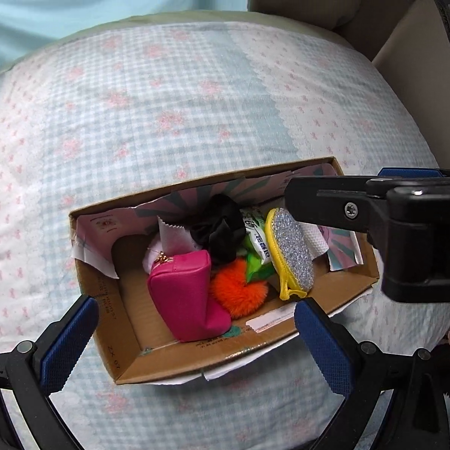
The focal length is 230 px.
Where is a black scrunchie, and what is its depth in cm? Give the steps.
Location: (219, 231)
Edges: (200, 215), (240, 244)
Span in pixels = sqrt((240 - 200)^2 + (244 - 215)^2) = 49 px
Actual span: about 5.5 cm
Distance from the camera = focal length * actual span / span in pixels = 230 * 5.5 / 49 = 25.8 cm
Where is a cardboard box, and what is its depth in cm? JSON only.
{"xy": [137, 347], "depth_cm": 25.1}
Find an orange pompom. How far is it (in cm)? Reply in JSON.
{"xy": [240, 298], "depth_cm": 24.9}
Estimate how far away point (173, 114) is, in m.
0.35
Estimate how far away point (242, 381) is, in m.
0.27
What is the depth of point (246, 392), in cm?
26.4
